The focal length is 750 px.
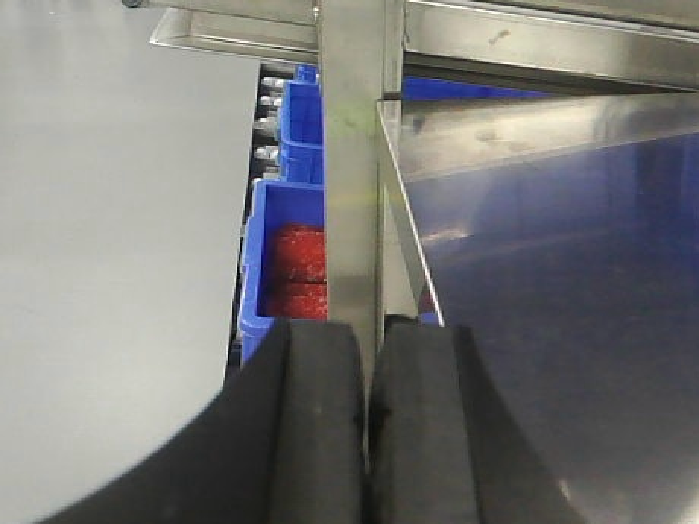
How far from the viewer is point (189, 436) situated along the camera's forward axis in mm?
86

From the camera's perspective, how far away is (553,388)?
0.997ft

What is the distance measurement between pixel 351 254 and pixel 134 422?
2.556ft

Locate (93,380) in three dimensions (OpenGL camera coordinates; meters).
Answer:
(-0.439, -0.202, -1.309)

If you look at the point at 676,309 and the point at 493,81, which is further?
the point at 493,81

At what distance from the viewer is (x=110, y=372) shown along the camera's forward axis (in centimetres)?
132.5

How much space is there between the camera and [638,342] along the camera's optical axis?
12.68 inches

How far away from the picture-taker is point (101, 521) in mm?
69

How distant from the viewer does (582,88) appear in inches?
23.98

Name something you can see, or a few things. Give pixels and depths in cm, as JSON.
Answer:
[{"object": "steel rack post", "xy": [360, 107], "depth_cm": 57.3}]

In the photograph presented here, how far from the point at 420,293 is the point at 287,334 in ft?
0.902

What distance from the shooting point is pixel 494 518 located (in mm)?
76

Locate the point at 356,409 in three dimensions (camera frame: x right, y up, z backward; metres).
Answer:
(0.001, -0.019, -0.097)

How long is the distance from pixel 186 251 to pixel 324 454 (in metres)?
1.622

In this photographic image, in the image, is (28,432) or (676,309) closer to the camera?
(676,309)

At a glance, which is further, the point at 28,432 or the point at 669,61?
the point at 28,432

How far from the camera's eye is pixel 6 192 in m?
1.884

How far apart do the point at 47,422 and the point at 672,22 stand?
107.2 cm
